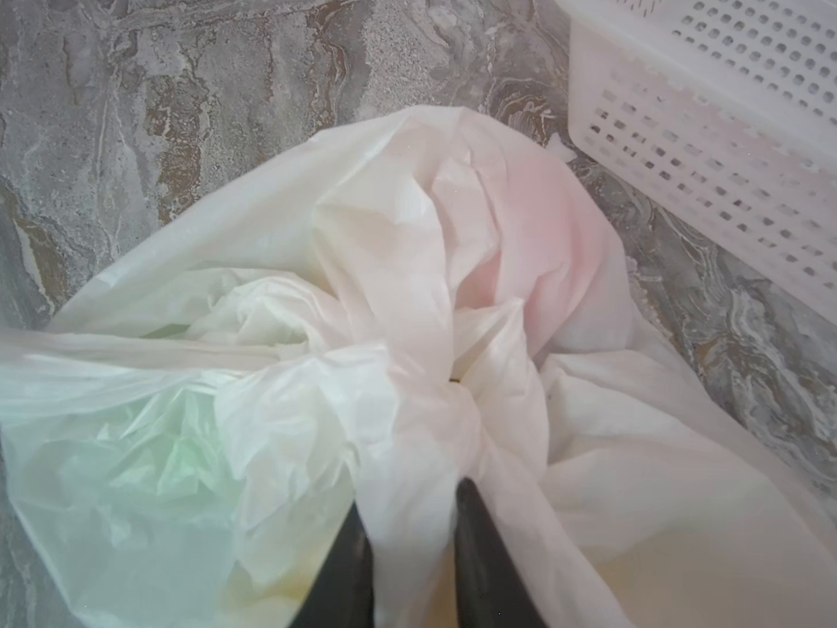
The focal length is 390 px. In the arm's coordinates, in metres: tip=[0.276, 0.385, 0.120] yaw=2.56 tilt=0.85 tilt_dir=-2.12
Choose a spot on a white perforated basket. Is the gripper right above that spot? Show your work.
White perforated basket: pixel (768, 64)
Spot straight below the gripper: (410, 502)
Offset right in the picture: about 0.231 m
Offset up in the picture: about 0.225 m
Picture right, in the arm's axes = (cos(yaw), sin(yaw)) = (cos(2.56), sin(2.56)) = (-0.836, 0.549)
Picture up, in the arm's axes = (-sin(yaw), cos(yaw)) = (-0.549, -0.836)
Move = offset right * picture right + offset up * picture up = 0.231 * (-0.836, 0.549) + 0.225 * (-0.549, -0.836) = (-0.317, -0.061) m
New position = tip + move = (0.276, 0.385) + (-0.317, -0.061) = (-0.041, 0.324) m
Length of the move = sqrt((-0.317)^2 + (-0.061)^2) = 0.323 m
Lined up (within 0.02 m)? 0.323 >= 0.02, so no
